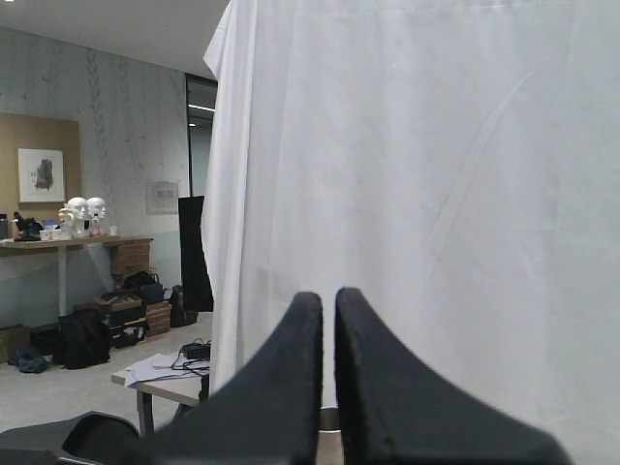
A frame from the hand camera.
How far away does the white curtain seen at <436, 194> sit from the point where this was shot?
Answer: 32.0 in.
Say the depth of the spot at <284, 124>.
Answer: 40.6 in.
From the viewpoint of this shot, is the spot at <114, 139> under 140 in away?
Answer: No.
